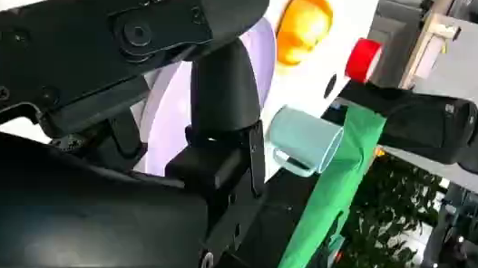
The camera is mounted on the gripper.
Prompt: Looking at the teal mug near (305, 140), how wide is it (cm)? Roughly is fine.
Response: 11 centimetres.

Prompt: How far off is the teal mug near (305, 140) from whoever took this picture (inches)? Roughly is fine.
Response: 21 inches.

